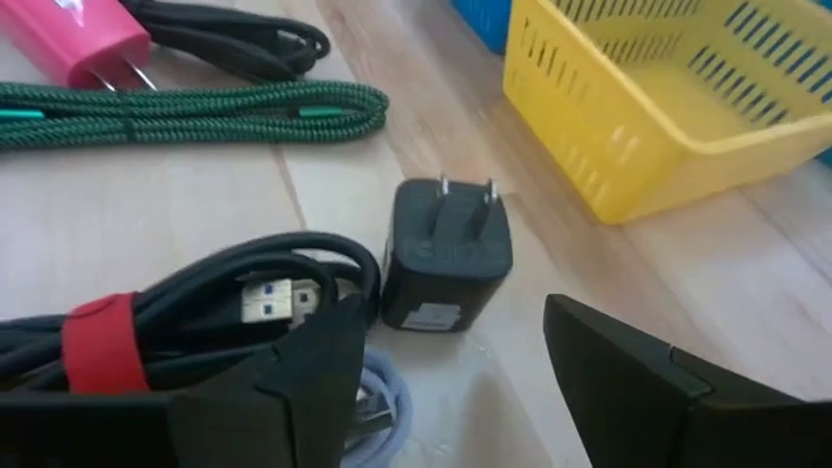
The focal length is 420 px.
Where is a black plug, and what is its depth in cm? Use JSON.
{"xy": [446, 254], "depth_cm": 11.3}
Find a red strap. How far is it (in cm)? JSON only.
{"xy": [98, 345], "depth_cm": 9.8}
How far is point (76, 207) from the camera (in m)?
0.145
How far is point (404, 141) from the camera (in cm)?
19.2
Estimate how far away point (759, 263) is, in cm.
18.7
